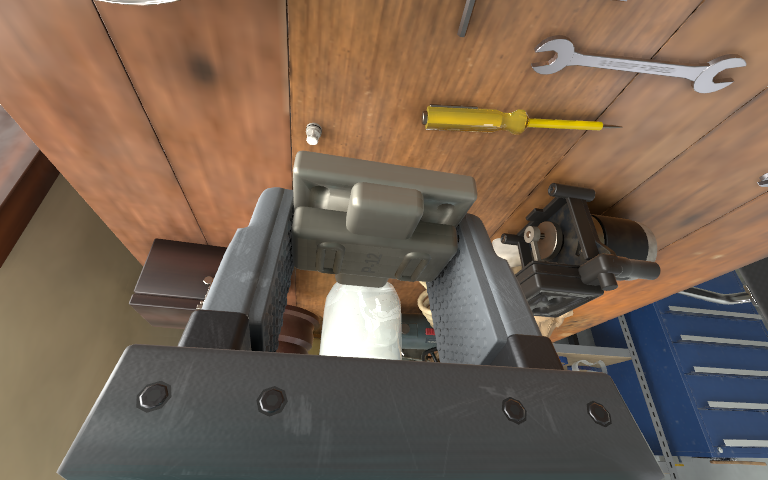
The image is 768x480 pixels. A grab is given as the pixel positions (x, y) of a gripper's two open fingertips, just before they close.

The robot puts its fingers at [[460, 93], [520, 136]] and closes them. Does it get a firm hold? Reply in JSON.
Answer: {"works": false, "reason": "slips"}

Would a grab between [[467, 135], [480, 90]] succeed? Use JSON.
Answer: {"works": true}

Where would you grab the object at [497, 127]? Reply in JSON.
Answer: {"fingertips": [[509, 138], [530, 93]]}

